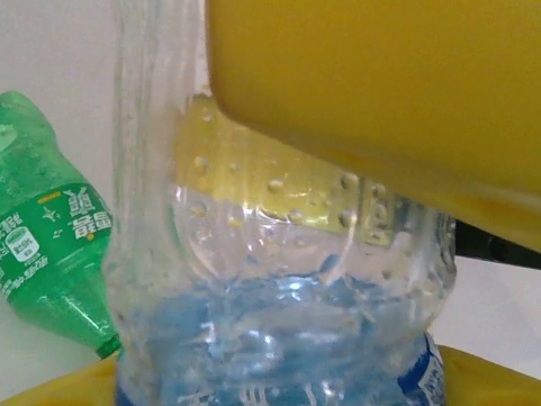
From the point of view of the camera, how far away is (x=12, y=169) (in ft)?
0.663

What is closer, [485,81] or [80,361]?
[485,81]

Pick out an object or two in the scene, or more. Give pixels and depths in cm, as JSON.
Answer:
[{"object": "bottle", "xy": [281, 312], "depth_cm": 5.9}]

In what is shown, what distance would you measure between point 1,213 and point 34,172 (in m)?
0.024

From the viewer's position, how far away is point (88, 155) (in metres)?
0.287

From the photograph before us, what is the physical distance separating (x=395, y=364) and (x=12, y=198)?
0.620ft

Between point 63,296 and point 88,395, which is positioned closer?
point 88,395

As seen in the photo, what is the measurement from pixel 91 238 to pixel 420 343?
0.170m

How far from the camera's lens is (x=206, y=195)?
2.40 inches

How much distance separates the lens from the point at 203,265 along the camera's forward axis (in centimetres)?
6.1

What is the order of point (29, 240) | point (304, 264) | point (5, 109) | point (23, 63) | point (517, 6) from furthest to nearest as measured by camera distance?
point (23, 63), point (5, 109), point (29, 240), point (304, 264), point (517, 6)

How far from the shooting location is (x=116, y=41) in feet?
1.138

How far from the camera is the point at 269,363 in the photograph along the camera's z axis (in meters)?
0.057

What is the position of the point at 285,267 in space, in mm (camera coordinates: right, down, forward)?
(2, 9, 60)

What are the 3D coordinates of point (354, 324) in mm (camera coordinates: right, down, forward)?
(12, 17, 60)

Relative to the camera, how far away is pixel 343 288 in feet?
0.199

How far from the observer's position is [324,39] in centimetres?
3.6

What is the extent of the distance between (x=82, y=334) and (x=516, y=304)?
0.432 m
